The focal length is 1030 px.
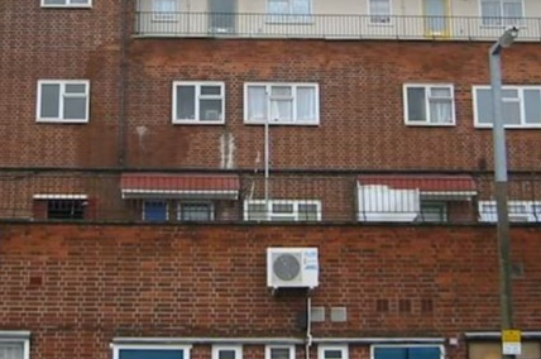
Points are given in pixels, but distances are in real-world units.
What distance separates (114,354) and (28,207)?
8.35 metres

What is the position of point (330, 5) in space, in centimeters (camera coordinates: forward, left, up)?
(2918, -170, 493)

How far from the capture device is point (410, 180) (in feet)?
81.2

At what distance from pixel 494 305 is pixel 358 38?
11.3 m

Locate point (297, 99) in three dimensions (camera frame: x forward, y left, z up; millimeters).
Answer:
(26390, -694, 2061)

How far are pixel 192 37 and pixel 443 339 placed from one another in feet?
40.5

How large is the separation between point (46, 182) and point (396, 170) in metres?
8.65

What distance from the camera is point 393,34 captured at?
28806mm

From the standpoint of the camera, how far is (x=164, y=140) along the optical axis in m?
25.7

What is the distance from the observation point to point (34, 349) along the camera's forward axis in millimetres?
16533

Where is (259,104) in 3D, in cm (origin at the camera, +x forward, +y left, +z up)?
(2631, 28, 193)

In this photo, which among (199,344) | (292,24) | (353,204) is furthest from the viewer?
(292,24)

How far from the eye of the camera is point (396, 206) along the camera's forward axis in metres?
22.8

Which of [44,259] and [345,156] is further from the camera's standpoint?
[345,156]

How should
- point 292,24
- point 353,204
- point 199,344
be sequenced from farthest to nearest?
point 292,24 → point 353,204 → point 199,344

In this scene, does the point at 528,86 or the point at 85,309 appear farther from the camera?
the point at 528,86

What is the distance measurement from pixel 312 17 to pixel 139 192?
821cm

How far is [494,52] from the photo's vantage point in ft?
52.4

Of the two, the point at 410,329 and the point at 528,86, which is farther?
the point at 528,86

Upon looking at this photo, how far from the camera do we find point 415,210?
897 inches

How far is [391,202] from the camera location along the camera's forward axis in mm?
23066

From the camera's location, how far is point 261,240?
17231 mm

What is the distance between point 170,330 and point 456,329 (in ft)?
15.5
